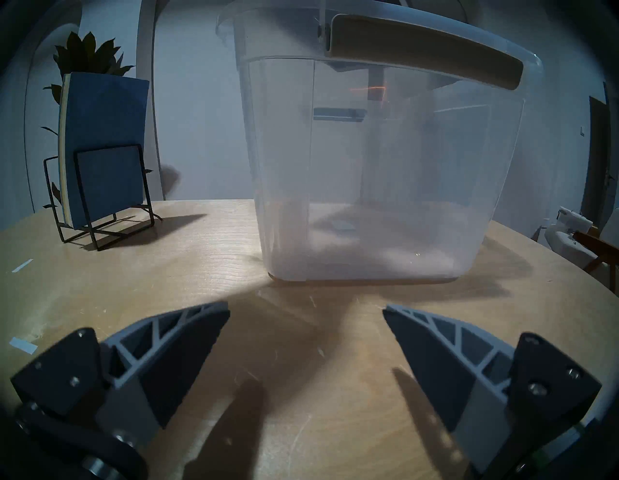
Query: Need the closer of point (526, 162) and point (182, 54) to the camera.
Result: point (182, 54)
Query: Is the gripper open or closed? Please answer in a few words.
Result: The gripper is open.
Query: The spot at (345, 225) is how far from point (182, 54) (centimetres)? Leave out the unit.
Result: 169.5
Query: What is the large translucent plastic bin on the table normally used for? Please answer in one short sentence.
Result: It is normally used for storing and carrying items.
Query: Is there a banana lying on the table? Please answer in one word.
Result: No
Query: The spot at (345, 225) or point (357, 393): which one is farther away from the camera?
Result: spot at (345, 225)
